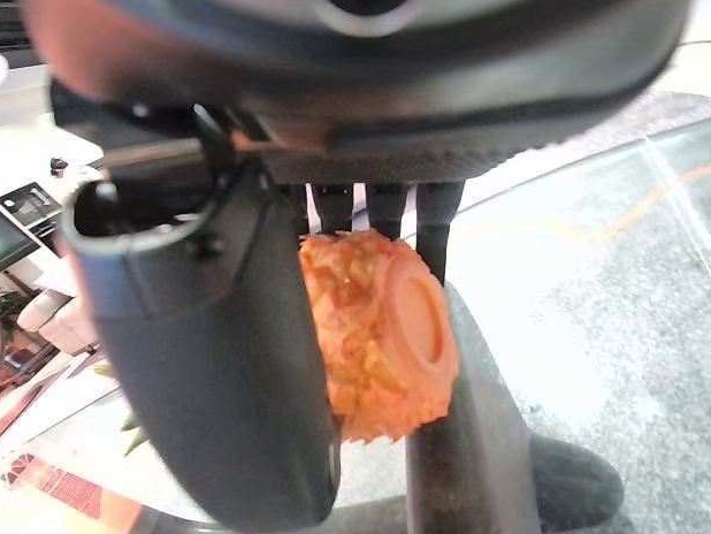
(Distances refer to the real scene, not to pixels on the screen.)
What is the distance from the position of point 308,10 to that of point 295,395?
2.19 inches

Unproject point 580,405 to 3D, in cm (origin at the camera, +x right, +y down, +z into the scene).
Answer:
(6.9, 4.3, 10.4)

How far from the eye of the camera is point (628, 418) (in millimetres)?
94

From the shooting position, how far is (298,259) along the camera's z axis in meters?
0.061

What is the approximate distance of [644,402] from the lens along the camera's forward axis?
95 millimetres

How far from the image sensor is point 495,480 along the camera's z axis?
9.3 cm

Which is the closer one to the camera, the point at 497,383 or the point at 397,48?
the point at 397,48

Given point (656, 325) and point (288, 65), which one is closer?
point (288, 65)

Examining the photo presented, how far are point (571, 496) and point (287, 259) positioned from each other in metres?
0.099

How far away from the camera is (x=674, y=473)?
79mm

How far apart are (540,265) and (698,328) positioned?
6.2cm

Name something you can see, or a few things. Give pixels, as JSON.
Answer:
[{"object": "pineapple", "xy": [381, 332]}]

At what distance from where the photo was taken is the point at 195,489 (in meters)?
0.059

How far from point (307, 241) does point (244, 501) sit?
65 mm

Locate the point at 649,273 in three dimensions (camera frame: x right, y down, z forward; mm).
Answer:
(103, 2, 122)

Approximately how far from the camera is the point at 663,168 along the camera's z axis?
15.1cm

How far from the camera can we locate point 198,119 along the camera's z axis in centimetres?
4.8

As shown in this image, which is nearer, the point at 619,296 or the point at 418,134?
the point at 418,134
